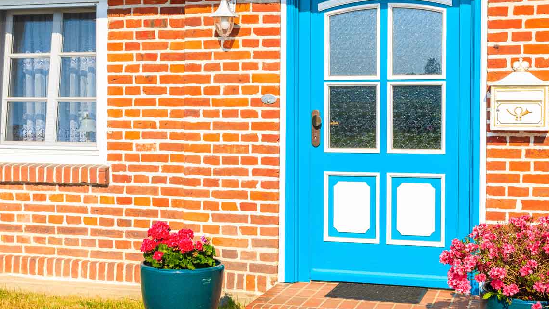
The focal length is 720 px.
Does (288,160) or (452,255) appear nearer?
(452,255)

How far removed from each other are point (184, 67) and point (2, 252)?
236 cm

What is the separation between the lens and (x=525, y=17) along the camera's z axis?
4.98 metres

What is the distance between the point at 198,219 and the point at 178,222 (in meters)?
0.26

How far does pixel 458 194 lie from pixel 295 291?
56.1 inches

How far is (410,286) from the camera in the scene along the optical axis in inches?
217

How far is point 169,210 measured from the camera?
5.99 m

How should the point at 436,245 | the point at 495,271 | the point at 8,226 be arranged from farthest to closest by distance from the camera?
the point at 8,226, the point at 436,245, the point at 495,271

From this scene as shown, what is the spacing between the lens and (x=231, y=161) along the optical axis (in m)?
5.69

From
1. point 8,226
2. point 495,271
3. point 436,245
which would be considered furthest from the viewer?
point 8,226

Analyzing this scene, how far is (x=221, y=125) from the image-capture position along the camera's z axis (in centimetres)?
571

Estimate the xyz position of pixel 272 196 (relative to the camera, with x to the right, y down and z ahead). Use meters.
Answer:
(-0.01, 0.33, 5.58)

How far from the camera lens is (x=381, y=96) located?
5544mm

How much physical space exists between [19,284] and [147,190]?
1.43 m

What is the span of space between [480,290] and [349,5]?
2469mm

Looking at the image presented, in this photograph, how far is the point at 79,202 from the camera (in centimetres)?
621

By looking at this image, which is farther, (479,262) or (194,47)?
(194,47)

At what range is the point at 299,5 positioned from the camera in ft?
18.6

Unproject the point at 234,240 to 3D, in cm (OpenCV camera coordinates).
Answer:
(-31, 68, 569)

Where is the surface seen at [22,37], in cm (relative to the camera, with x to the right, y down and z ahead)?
(-227, -105, 657)

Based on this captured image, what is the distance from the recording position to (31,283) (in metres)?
6.25

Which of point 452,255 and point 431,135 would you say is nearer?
point 452,255

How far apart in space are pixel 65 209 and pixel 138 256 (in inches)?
31.1
